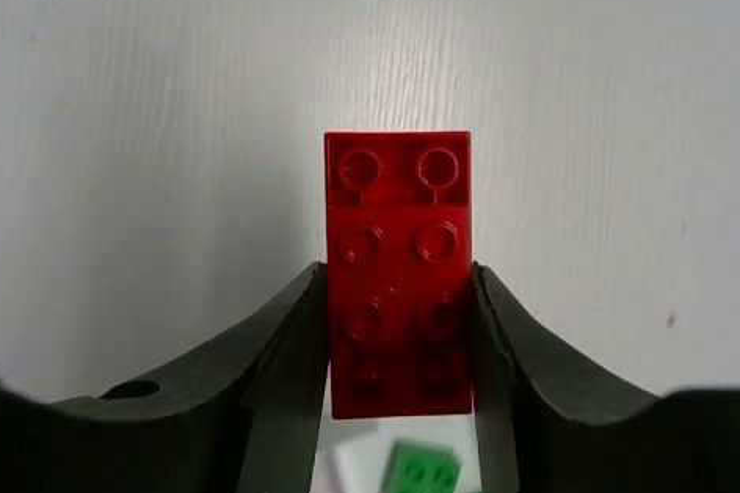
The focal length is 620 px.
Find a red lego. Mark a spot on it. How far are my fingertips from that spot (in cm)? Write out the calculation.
Where the fingertips would meet: pixel (402, 280), depth ≈ 14.9 cm
Red lego: pixel (399, 186), depth ≈ 13.5 cm
Forward = object depth - fingertip depth = 13.5 - 14.9 = -1.4 cm
Right of the fingertips ≈ 0.0 cm
Down from the fingertips ≈ -2.2 cm
Distance = √(forward² + right² + down²) = √((-1.4)² + 0.0² + (-2.2)²) = 2.6 cm
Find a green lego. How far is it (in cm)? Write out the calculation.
Position in the image: (422, 473)
Edge pixels: (386, 472), (454, 487)
Apparent size = √((454 - 386)² + (487 - 472)²) = 70 px
Physical size ≈ 3.5 cm
Depth = focal length · physical size / apparent size = 620 · 3.5 / 70 = 31.0 cm
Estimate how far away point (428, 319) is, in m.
0.133
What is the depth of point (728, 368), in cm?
37.0
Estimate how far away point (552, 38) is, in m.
0.338
